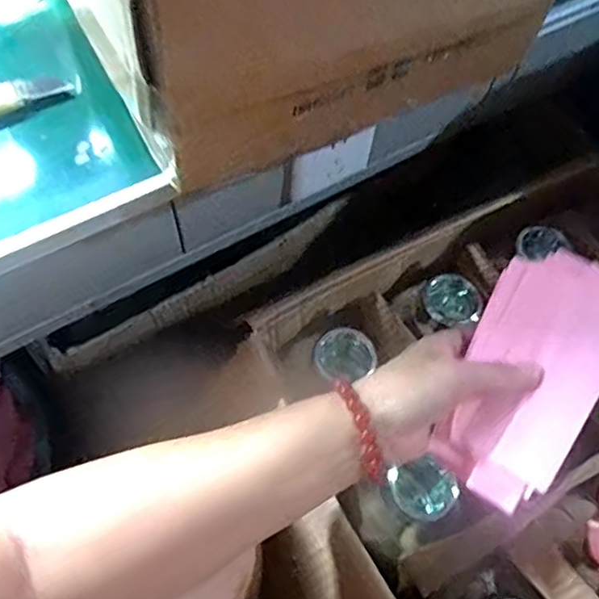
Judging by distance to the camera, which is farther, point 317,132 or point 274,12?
point 317,132

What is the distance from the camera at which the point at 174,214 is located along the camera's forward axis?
480 millimetres

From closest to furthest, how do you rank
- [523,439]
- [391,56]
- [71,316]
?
[391,56] → [523,439] → [71,316]

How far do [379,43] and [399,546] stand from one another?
1.180 ft

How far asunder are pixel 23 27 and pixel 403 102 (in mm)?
290

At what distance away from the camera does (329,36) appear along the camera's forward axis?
1.058ft

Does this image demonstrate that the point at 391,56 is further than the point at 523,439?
No

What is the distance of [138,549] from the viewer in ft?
1.094

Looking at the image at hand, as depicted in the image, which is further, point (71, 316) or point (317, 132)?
point (71, 316)

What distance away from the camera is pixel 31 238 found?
378 millimetres

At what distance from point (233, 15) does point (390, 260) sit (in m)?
0.315

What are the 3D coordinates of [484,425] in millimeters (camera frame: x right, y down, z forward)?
(118, 79, 406)

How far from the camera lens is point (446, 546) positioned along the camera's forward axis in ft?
1.523

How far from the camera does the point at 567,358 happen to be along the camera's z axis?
0.391 metres

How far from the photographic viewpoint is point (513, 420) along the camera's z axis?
0.400 m

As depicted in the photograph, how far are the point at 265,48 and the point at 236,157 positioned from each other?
0.077m

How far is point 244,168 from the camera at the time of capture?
387mm

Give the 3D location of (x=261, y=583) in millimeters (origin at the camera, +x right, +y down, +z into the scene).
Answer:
(-31, 227, 532)

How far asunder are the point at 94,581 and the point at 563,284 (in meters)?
0.318

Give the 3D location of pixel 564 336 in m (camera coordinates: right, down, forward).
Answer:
(0.167, 0.022, 0.394)

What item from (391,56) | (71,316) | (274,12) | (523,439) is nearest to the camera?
(274,12)

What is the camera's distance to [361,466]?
386 millimetres
